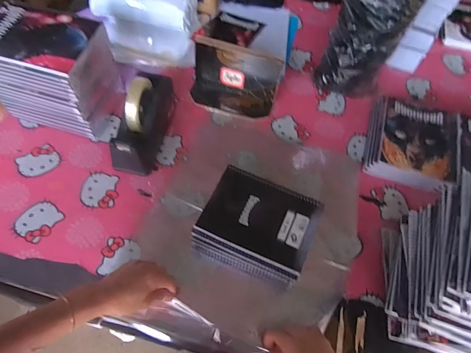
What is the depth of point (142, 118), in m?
0.629
